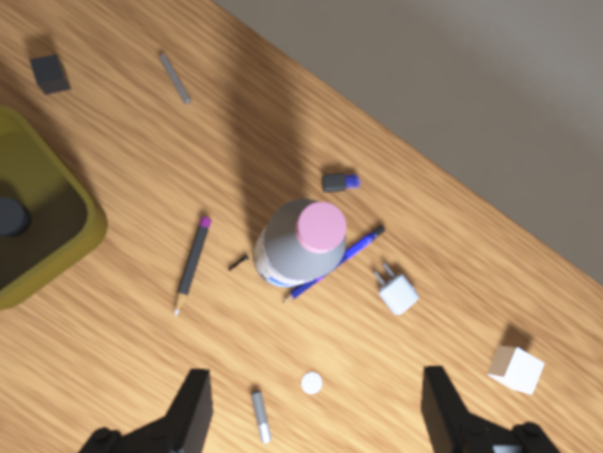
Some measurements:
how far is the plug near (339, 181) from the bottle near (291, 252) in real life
17.4 centimeters
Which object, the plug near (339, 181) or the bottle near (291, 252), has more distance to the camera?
the plug
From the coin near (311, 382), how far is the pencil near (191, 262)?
15.8 centimeters
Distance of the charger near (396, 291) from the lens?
47.4 centimeters
